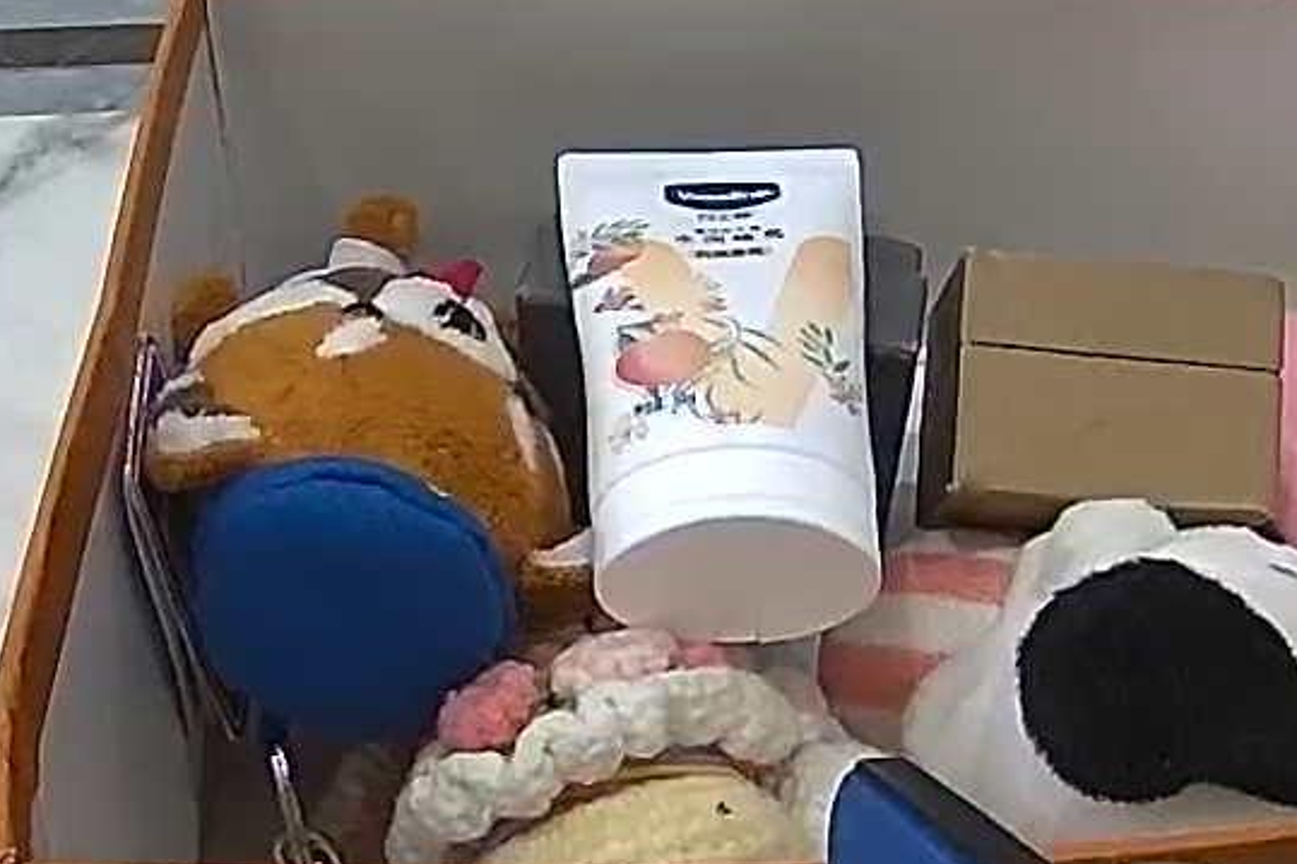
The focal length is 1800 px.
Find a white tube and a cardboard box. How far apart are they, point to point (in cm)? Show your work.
White tube: pixel (711, 374), depth ~ 27.3 cm
Cardboard box: pixel (1110, 386), depth ~ 28.4 cm
Difference in the image plane ~ 7.1 cm
Depth difference = 28.4 - 27.3 = 1.1 cm
Distance = sqrt(difference in the image plane**2 + depth difference**2) = sqrt(7.1**2 + 1.1**2) = 7.2 cm
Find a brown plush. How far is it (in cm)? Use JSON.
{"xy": [374, 374], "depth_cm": 26.9}
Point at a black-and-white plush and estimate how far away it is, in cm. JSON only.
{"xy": [1194, 687], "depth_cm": 22.9}
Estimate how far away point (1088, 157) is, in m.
0.370
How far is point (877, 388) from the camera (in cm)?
31.0
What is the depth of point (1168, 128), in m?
0.365
